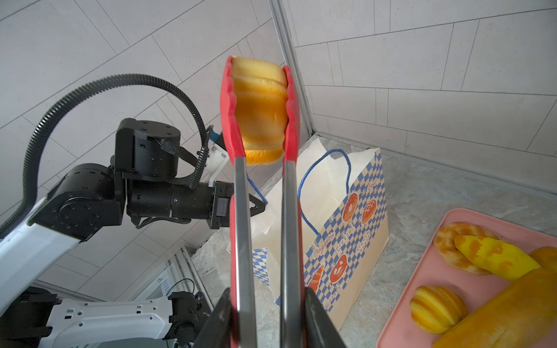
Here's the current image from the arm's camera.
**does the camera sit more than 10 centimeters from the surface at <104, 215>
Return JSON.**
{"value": true}

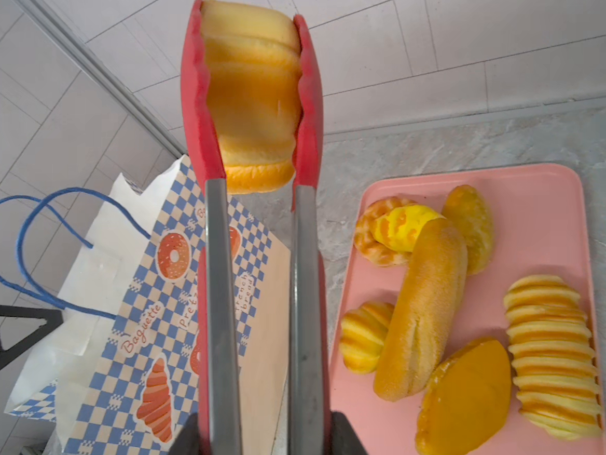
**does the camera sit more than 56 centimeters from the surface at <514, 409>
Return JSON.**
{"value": false}

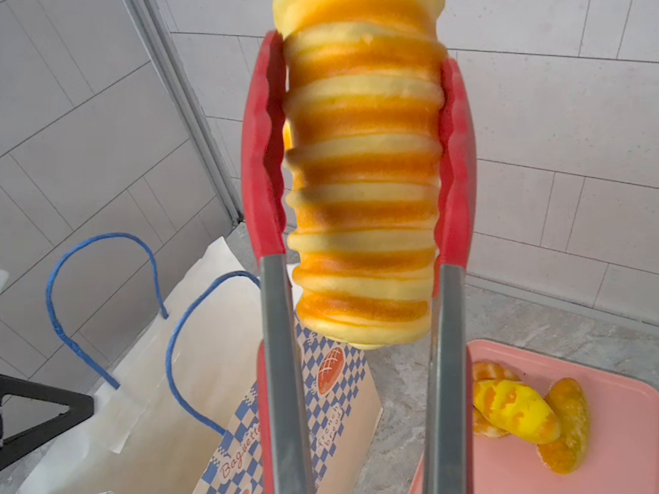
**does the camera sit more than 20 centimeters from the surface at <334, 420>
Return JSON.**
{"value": true}

